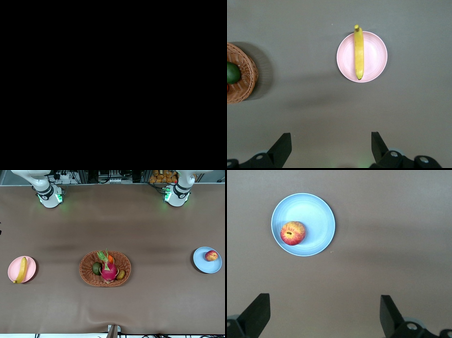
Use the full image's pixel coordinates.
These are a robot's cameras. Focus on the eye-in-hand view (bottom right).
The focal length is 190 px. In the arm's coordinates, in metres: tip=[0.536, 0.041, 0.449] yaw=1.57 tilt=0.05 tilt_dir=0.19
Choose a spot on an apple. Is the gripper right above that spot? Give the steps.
Apple: pixel (292, 233)
Where the gripper would land: (332, 235)
Error right in the image ≈ -0.117 m
Error up in the image ≈ 0.014 m
Image right, in the arm's axes = (cos(yaw), sin(yaw)) = (cos(1.57), sin(1.57)) = (0.001, 1.000)
Image up, in the arm's axes = (-sin(yaw), cos(yaw)) = (-1.000, 0.001)
Move = error right · image right + error up · image up = -0.117 · (0.001, 1.000) + 0.014 · (-1.000, 0.001) = (-0.014, -0.117) m
Target = tip + move = (0.536, 0.041) + (-0.014, -0.117) = (0.522, -0.076) m
Length of the move = √((-0.014)² + (-0.117)²) = 0.118 m
Lined up (within 0.02 m)? 0.118 ≥ 0.02, so no
